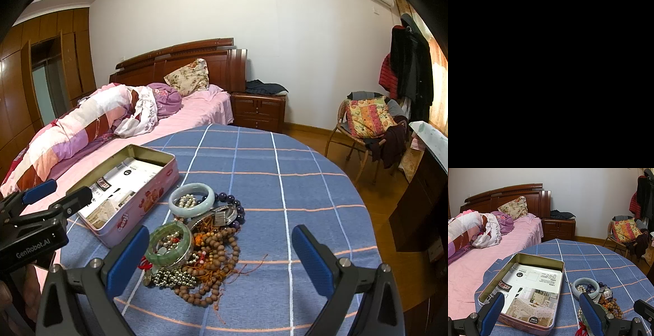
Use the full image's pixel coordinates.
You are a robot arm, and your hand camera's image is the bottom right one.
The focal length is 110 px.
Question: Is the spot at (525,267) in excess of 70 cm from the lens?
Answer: No.

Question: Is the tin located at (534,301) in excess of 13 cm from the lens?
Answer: Yes.

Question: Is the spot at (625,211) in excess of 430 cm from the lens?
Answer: No.

